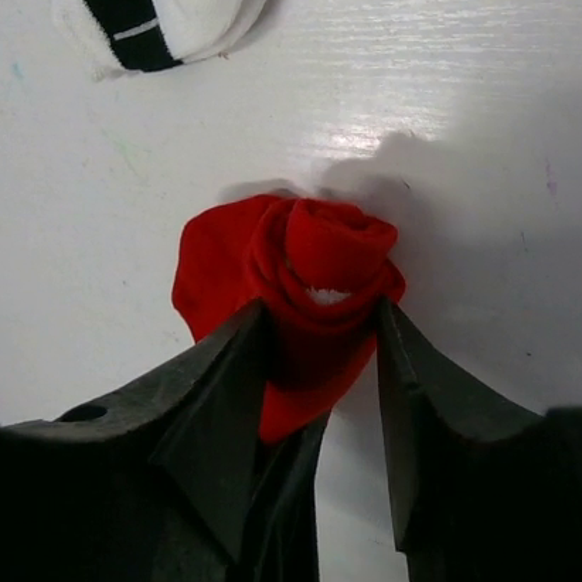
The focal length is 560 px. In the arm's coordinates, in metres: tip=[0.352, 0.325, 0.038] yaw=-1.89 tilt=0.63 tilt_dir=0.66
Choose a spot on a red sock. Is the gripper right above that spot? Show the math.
Red sock: at (307, 255)
Going straight down, the gripper lands at: (322, 314)
Gap right in the image ~ 0.000 m
Gap up in the image ~ 0.022 m
Image right, in the arm's axes = (cos(yaw), sin(yaw)) = (cos(-1.89), sin(-1.89)) = (-0.314, -0.949)
Image up, in the arm's axes = (-sin(yaw), cos(yaw)) = (0.949, -0.314)
Move = gap right * image right + gap up * image up = 0.000 * (-0.314, -0.949) + 0.022 * (0.949, -0.314) = (0.021, -0.007) m
New position = tip + move = (0.352, 0.325) + (0.021, -0.007) = (0.373, 0.318) m
Distance to move = sqrt(0.021**2 + (-0.007)**2) = 0.022 m
Lined up (within 0.02 m)? 0.022 >= 0.02, so no
